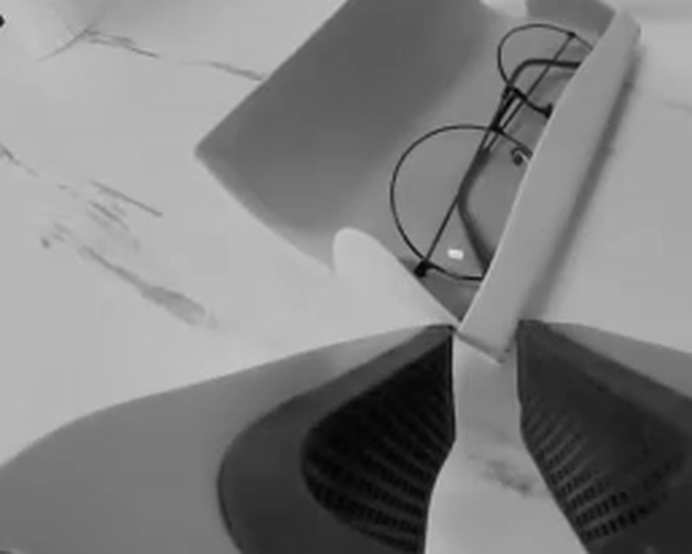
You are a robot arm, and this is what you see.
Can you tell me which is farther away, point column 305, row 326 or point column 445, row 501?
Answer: point column 305, row 326
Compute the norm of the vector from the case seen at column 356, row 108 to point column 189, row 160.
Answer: about 9.7 cm
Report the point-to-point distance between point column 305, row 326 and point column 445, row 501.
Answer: about 6.9 cm
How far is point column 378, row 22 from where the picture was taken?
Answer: about 13.7 cm
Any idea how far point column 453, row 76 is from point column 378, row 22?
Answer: about 4.3 cm
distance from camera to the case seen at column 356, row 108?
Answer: about 14.6 cm
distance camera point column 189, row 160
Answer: about 20.0 cm
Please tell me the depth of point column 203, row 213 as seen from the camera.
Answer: about 18.3 cm
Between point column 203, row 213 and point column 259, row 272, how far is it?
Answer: about 4.4 cm
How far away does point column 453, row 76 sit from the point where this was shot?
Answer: about 15.7 cm
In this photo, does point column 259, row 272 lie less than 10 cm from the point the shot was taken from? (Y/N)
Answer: N
